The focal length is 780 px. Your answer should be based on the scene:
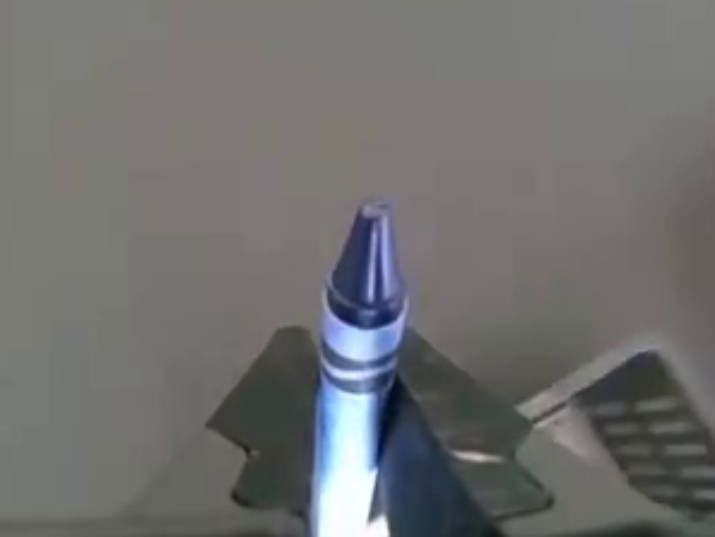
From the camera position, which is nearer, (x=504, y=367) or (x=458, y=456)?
(x=458, y=456)

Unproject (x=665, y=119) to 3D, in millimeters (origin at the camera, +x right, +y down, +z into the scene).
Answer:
(105, -52, 280)

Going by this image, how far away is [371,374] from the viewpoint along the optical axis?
92mm

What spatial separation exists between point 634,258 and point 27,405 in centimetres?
20.6

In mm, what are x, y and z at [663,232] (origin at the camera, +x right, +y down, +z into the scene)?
(102, -12, 276)

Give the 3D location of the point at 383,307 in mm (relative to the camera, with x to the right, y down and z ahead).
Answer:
(3, 4, 88)

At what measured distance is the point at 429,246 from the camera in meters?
0.266

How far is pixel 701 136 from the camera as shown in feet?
0.923

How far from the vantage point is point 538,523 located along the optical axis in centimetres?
6.6

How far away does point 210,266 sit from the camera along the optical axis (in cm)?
25.7

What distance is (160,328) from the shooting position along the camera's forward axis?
0.828ft

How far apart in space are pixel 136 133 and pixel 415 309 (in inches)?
4.37

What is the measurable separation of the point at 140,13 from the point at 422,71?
0.100 m

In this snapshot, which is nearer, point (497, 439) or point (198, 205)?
point (497, 439)

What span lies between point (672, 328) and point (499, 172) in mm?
77

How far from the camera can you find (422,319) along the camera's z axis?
0.263 m

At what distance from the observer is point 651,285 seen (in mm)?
273

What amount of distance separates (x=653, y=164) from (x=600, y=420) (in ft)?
0.298

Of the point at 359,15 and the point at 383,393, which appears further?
the point at 359,15

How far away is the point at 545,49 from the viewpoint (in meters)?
0.278
